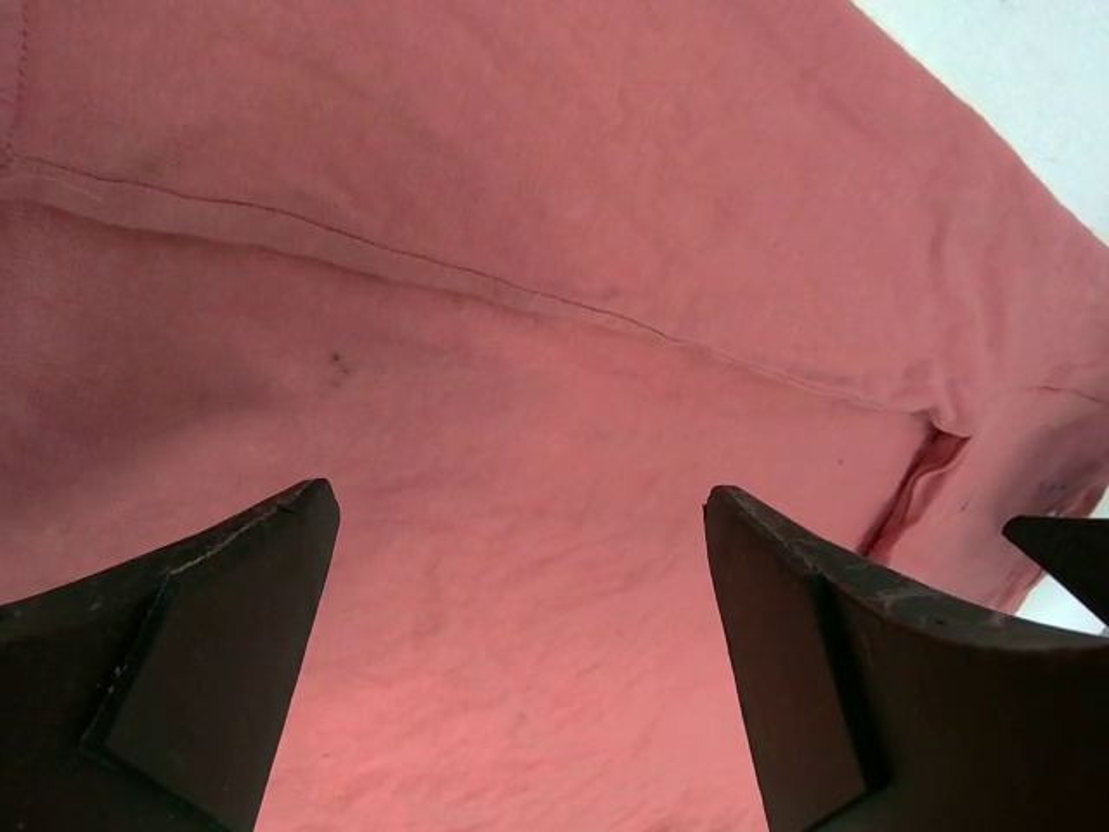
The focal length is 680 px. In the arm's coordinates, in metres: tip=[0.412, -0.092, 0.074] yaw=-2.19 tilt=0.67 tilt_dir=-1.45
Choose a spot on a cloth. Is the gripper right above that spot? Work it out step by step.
Cloth: at (529, 273)
Where the gripper would land: (430, 411)
Error right in the image ≈ 0.030 m
Error up in the image ≈ 0.036 m
Image right, in the arm's axes = (cos(yaw), sin(yaw)) = (cos(-2.19), sin(-2.19)) = (-0.580, -0.814)
Image up, in the arm's axes = (-sin(yaw), cos(yaw)) = (0.814, -0.580)
Move = error right × image right + error up × image up = 0.030 × (-0.580, -0.814) + 0.036 × (0.814, -0.580) = (0.012, -0.045) m
Goal = tip + move = (0.412, -0.092) + (0.012, -0.045) = (0.424, -0.137) m
Length of the move = √(0.012² + (-0.045)²) = 0.047 m
Lined up (within 0.02 m)? 0.047 ≥ 0.02, so no
